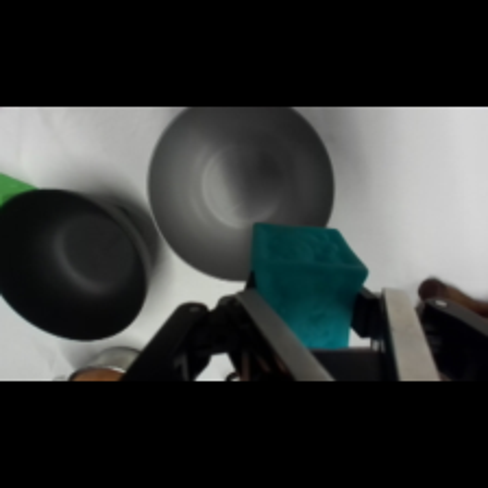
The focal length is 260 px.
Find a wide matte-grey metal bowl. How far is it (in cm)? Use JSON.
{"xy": [216, 173], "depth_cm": 30.0}
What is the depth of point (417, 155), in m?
0.281
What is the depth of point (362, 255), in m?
0.319
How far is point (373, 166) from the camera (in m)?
0.288
